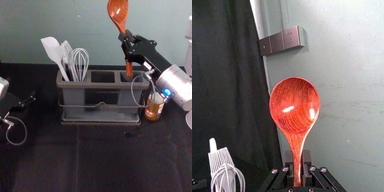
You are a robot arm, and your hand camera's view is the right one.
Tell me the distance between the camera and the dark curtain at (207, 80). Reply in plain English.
About 30.1in from the camera.
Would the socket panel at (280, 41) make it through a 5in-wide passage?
Yes.
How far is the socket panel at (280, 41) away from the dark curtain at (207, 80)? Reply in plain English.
Somewhere around 15.9in.
